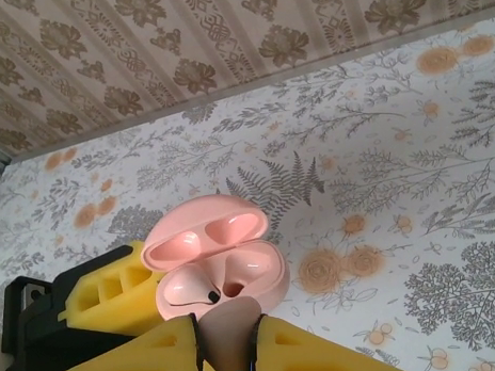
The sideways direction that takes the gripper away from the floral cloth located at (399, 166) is left.
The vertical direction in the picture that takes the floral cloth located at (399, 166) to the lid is down.
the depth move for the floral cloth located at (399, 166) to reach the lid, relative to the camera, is closer
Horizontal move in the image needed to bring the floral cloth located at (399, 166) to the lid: left.
